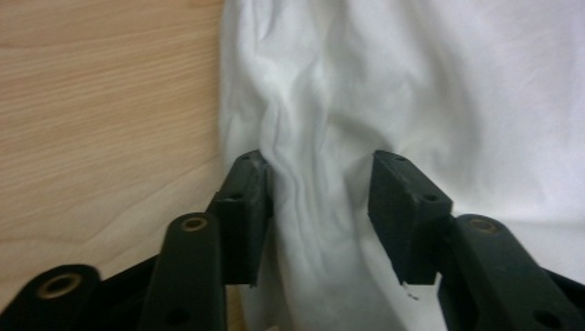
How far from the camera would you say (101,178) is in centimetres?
12.2

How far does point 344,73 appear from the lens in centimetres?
13.2

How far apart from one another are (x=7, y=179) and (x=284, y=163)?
113 millimetres

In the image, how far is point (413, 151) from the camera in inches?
4.71

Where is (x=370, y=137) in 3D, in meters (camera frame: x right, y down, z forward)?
(0.030, -0.011, 0.118)

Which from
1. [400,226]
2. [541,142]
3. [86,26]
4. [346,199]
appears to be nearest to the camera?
[400,226]

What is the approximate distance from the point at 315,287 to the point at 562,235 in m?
0.09

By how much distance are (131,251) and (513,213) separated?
5.64 inches

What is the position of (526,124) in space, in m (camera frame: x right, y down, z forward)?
(0.102, -0.018, 0.130)

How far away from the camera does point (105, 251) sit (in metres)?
0.11

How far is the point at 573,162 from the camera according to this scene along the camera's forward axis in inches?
5.01

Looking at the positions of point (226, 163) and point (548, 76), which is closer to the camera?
point (226, 163)

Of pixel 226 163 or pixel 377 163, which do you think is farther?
pixel 226 163

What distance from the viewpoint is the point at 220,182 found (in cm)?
12.4

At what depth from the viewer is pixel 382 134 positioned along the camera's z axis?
0.12 meters

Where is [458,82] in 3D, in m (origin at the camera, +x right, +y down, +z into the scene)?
(0.073, -0.037, 0.131)

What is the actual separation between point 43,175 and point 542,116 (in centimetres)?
21.9

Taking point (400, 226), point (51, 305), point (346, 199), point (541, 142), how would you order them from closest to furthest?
point (51, 305)
point (400, 226)
point (346, 199)
point (541, 142)

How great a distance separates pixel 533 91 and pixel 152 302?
0.18 metres

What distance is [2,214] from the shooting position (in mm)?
114

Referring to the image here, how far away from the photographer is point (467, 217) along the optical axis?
0.07 meters

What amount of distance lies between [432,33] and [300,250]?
11.9 centimetres

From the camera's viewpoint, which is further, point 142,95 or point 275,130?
point 142,95
